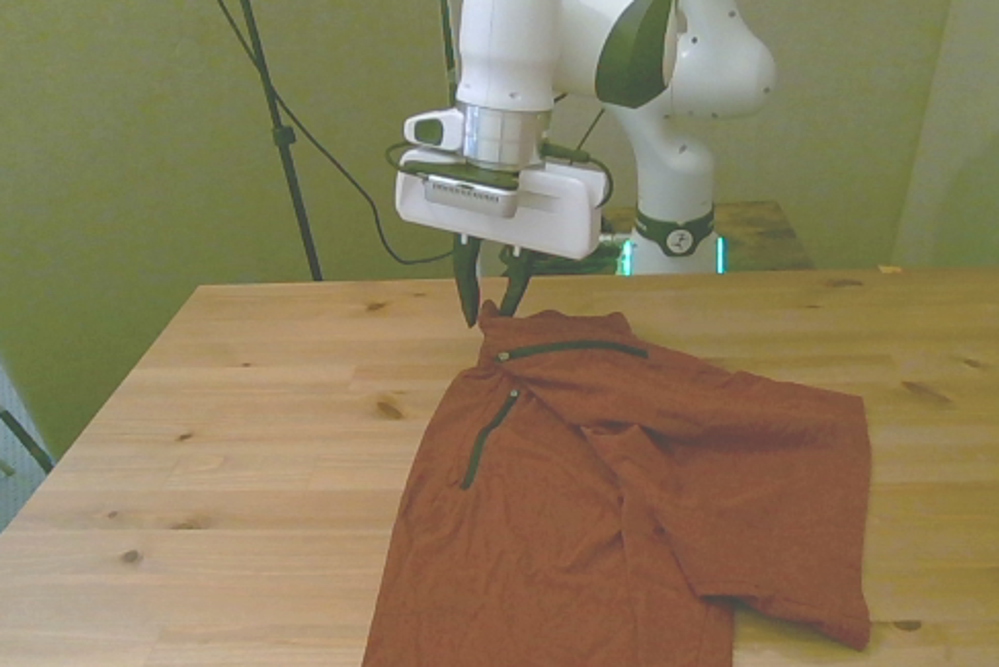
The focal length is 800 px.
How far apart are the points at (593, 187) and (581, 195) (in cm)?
1.6
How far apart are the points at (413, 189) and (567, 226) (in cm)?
15.7
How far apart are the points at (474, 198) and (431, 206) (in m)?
0.05
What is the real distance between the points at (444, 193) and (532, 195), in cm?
8.8
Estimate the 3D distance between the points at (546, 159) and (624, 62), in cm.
10.8
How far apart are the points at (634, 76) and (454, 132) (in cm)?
16.8
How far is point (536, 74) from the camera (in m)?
0.68
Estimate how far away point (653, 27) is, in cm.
70.4
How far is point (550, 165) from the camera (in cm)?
72.1
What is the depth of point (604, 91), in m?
0.73
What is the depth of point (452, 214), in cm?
75.8
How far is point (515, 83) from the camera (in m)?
0.67
